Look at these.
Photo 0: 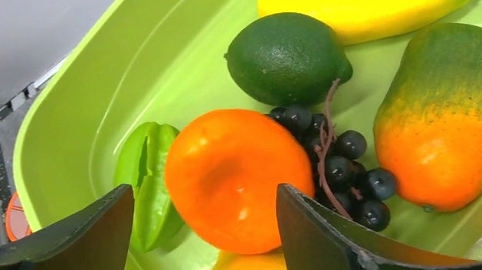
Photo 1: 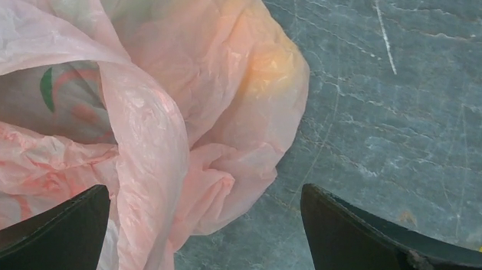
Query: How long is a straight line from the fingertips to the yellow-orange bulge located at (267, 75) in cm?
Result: 13.3 cm.
